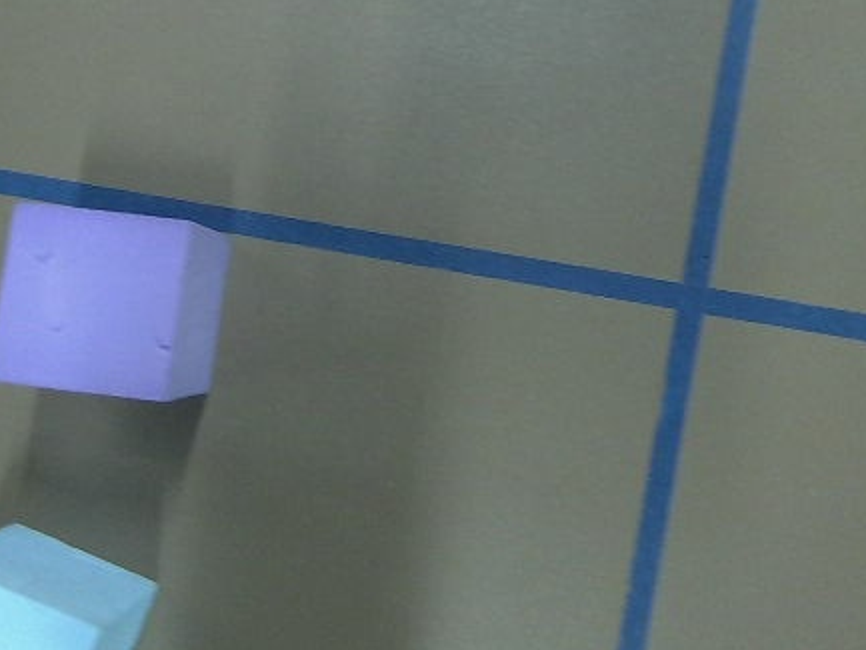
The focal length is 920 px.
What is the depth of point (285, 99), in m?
0.372
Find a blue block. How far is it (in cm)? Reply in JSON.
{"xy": [25, 625], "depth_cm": 27.0}
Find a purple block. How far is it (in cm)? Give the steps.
Location: (109, 309)
Opposite edges: (96, 392), (120, 215)
Size in pixels = sqrt((120 - 96)^2 + (392 - 215)^2) = 179 px
Physical size ≈ 5.8 cm
Distance = focal length * physical size / size in pixels = 920 * 5.8 / 179 = 29.8 cm
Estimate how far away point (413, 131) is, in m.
0.368
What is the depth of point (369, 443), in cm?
35.7
